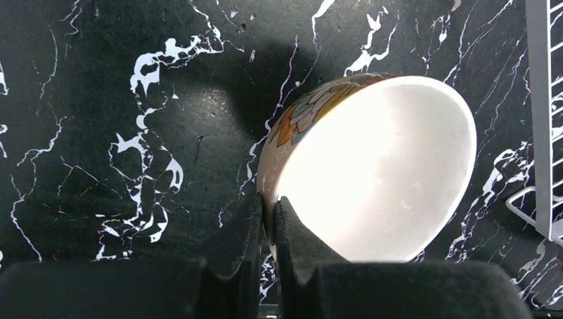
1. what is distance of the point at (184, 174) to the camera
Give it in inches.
9.5
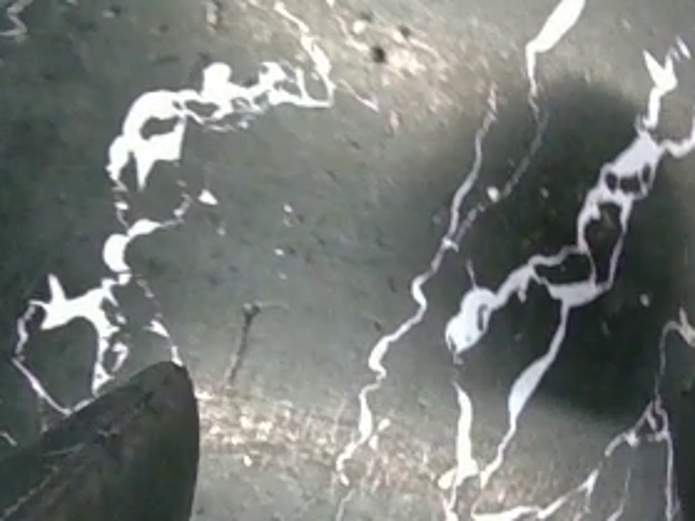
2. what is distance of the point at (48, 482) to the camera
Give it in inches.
4.0
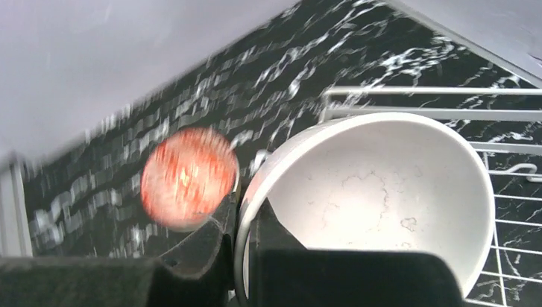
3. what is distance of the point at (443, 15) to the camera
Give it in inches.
20.5
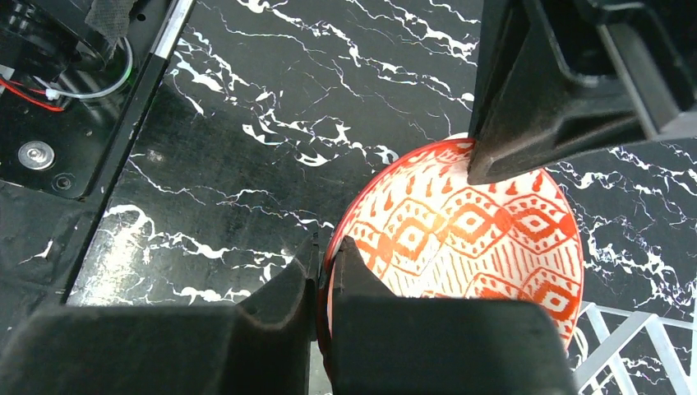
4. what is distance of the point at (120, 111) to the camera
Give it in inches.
10.6
